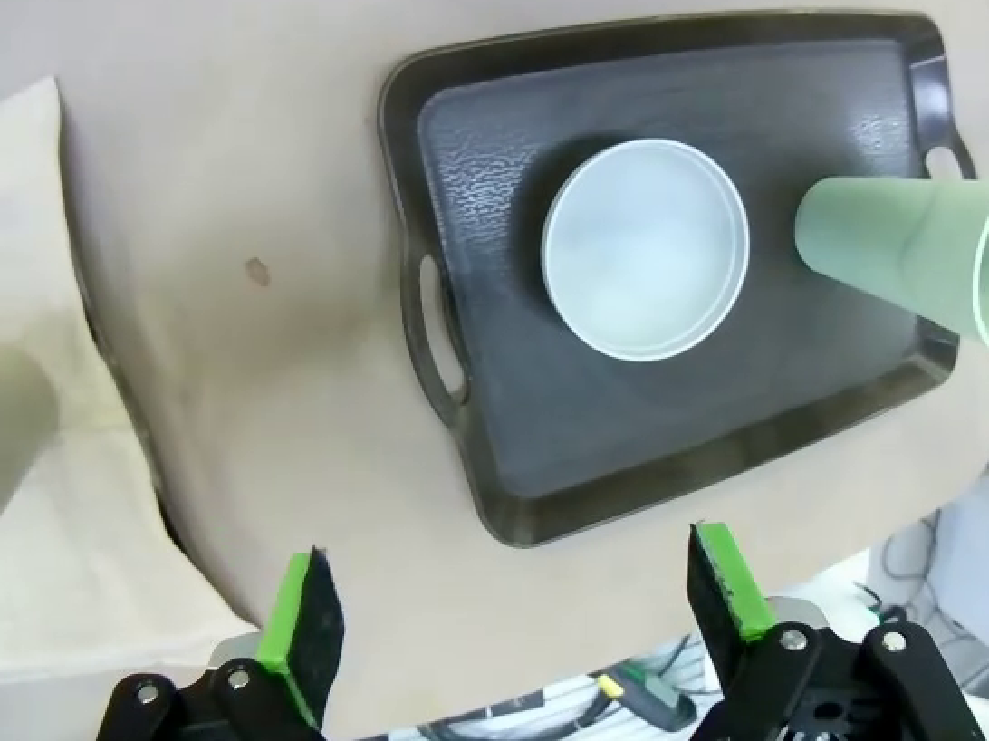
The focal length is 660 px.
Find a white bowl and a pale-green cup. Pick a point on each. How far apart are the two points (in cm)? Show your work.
White bowl: pixel (643, 250), depth: about 37.5 cm
Pale-green cup: pixel (931, 258), depth: about 29.3 cm
Gap in the image plane: about 13.8 cm
Depth gap = 37.5 - 29.3 = 8.2 cm
Straight-line distance = sqrt(gap in the image plane^2 + depth gap^2) = sqrt(13.8^2 + 8.2^2) = 16.1 cm
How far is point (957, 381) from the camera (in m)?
0.519
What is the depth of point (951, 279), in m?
0.282
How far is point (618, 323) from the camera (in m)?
0.361
